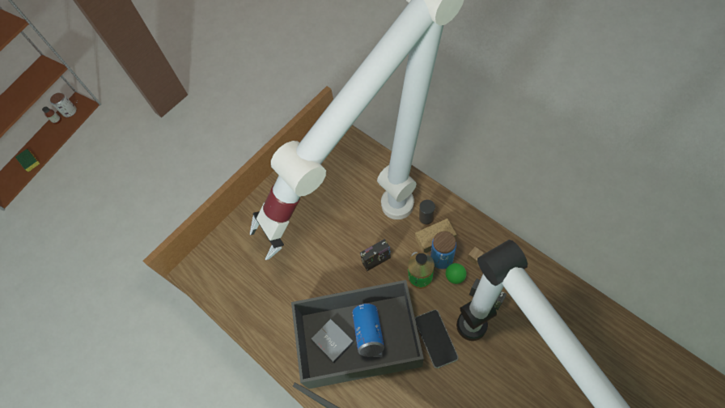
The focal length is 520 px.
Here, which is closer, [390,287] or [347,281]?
[390,287]

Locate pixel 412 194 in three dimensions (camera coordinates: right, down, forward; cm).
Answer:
(14.7, -2.8, 153.1)

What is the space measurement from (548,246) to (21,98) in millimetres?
2409

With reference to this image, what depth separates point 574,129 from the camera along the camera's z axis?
7.767 feet

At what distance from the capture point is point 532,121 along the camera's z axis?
240.7 centimetres

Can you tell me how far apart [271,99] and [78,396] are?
1.541 metres

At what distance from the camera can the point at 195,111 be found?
2592 millimetres

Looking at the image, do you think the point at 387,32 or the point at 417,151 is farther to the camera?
the point at 417,151

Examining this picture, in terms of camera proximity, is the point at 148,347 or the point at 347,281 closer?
the point at 347,281

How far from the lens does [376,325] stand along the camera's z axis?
1.308 meters

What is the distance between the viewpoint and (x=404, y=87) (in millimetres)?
1119

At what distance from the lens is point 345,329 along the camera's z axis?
1.397 metres

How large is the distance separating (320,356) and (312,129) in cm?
67.5

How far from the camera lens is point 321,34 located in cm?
275.4

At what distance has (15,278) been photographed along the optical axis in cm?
225.9

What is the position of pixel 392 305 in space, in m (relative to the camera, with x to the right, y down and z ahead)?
(0.081, 0.278, 1.416)

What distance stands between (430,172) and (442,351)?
111.8 centimetres
